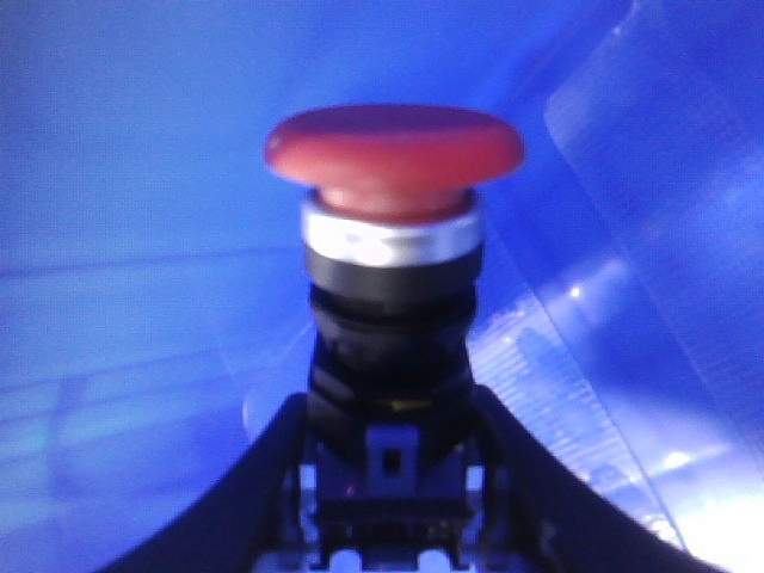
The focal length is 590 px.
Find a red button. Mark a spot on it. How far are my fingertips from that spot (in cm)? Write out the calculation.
Where the fingertips would meet: pixel (393, 434), depth ≈ 11.7 cm
Red button: pixel (390, 164), depth ≈ 7.7 cm
Forward = object depth - fingertip depth = 7.7 - 11.7 = -4.0 cm
Right of the fingertips ≈ -0.1 cm
Down from the fingertips ≈ -4.6 cm
Total distance = √(forward² + right² + down²) = √((-4.0)² + (-0.1)² + (-4.6)²) = 6.1 cm
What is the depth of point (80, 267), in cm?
13.4
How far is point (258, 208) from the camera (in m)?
0.140
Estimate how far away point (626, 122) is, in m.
0.124
